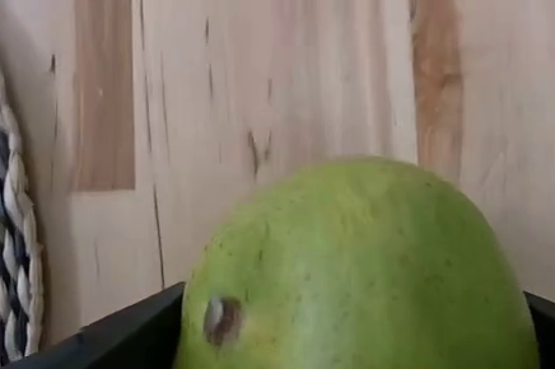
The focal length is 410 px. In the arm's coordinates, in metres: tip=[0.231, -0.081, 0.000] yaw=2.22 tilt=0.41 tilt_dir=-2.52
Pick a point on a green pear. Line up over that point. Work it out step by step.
Green pear: pixel (350, 317)
Where the gripper would land: (353, 304)
Offset right in the image ≈ -0.005 m
Offset up in the image ≈ 0.003 m
Image right, in the arm's axes = (cos(yaw), sin(yaw)) = (cos(2.22), sin(2.22)) = (-0.605, 0.797)
Image up, in the arm's axes = (-sin(yaw), cos(yaw)) = (-0.797, -0.605)
Move = offset right × image right + offset up × image up = -0.005 × (-0.605, 0.797) + 0.003 × (-0.797, -0.605) = (0.001, -0.006) m
Target = tip + move = (0.231, -0.081) + (0.001, -0.006) = (0.232, -0.087) m
Distance to move = √(0.001² + (-0.006)²) = 0.006 m
Lined up to begin with (within 0.02 m)? 0.006 < 0.02, so yes
